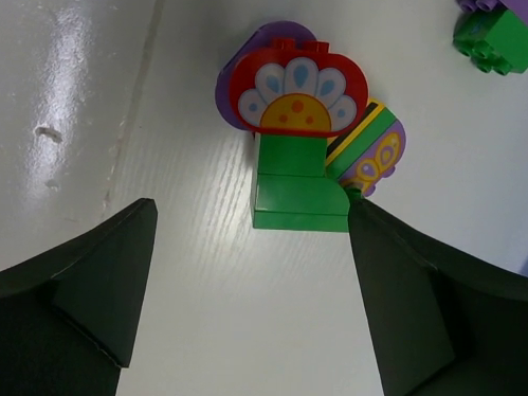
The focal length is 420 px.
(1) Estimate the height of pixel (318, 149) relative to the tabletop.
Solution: 6 centimeters
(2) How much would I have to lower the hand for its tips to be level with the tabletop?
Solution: 11 centimeters
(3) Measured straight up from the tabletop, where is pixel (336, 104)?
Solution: 6 centimeters
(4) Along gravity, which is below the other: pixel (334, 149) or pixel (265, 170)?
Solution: pixel (334, 149)
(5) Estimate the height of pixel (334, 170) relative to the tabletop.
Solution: 3 centimeters
